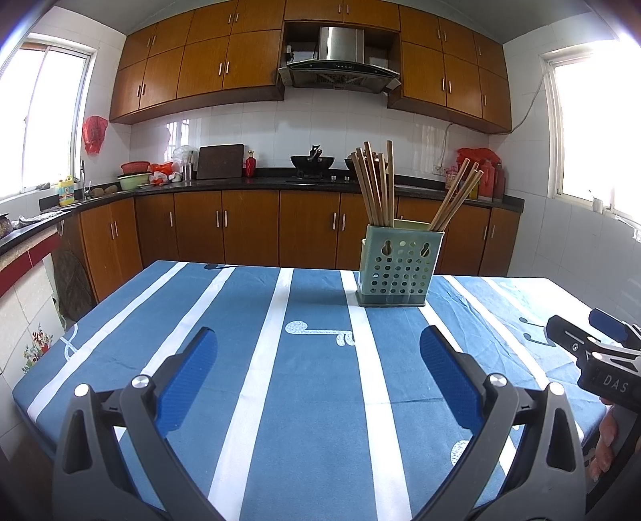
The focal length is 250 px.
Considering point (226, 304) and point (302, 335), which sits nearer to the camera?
point (302, 335)

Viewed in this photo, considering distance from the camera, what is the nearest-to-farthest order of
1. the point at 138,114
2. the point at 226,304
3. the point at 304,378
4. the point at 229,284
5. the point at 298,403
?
the point at 298,403 < the point at 304,378 < the point at 226,304 < the point at 229,284 < the point at 138,114

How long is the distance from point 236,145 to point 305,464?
7.021ft

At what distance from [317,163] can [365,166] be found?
1.370 meters

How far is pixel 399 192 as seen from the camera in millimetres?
1487

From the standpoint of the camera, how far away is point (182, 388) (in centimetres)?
7.1

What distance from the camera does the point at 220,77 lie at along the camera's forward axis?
133.0 cm

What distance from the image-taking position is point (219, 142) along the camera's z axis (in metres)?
1.850

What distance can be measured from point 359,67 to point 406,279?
5.307ft

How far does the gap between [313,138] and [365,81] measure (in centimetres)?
65.7

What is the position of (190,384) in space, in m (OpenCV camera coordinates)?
(-0.050, 0.047, 0.077)

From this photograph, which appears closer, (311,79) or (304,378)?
(304,378)

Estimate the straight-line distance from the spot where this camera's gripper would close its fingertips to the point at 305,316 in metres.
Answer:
0.256

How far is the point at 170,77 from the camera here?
4.185ft

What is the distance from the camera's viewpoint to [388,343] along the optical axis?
32.4cm

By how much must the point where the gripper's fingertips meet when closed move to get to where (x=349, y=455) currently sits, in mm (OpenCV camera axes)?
(26, 136, 36)

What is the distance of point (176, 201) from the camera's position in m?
1.455

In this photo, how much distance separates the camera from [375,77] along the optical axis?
138.5 cm

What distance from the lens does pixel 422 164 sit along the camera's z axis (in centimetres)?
194.9

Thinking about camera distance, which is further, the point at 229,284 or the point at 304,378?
the point at 229,284

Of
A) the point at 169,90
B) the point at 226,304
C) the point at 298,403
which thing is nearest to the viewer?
the point at 298,403

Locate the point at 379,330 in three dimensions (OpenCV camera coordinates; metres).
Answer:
(0.091, 0.104, 0.355)

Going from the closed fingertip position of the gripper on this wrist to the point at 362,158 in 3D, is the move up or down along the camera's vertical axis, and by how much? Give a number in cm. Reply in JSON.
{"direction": "up", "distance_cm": 17.0}

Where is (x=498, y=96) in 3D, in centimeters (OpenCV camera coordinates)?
(157.8, -145.1, 135.3)

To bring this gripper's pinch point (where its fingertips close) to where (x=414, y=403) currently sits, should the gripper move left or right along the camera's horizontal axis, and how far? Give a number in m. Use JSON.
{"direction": "right", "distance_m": 0.103}

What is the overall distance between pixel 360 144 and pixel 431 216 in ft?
2.871

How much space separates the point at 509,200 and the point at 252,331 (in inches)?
89.94
